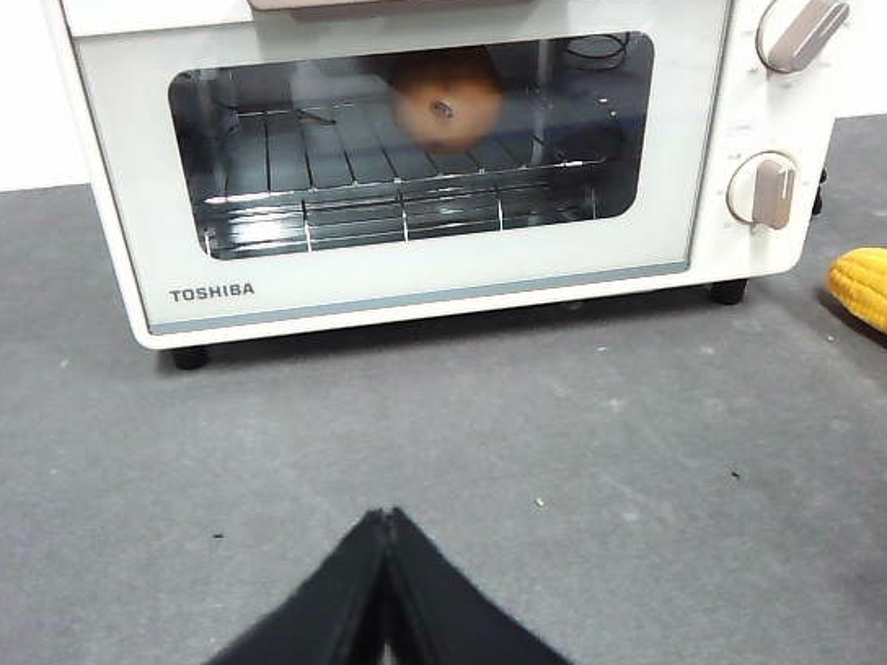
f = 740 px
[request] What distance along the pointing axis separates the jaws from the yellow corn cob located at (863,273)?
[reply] 29.4 cm
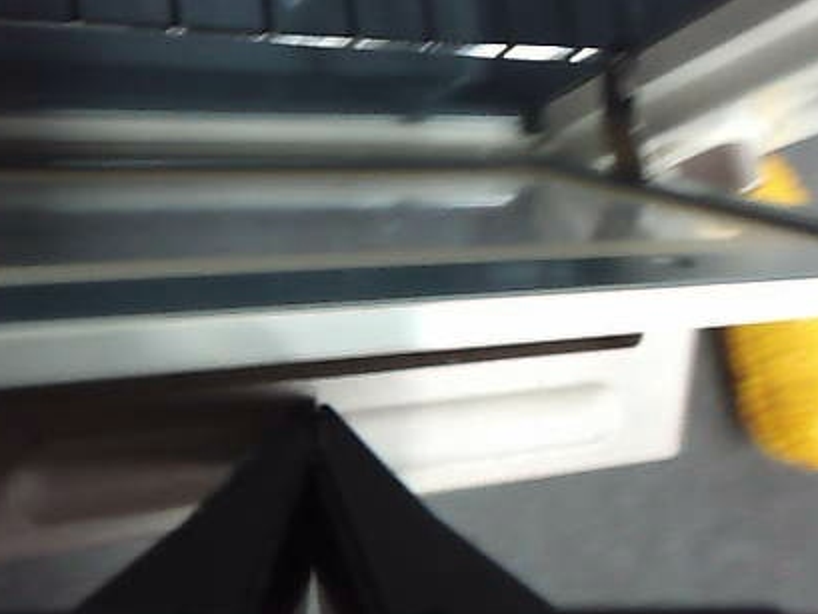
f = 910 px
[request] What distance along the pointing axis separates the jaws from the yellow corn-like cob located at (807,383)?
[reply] 20.1 cm
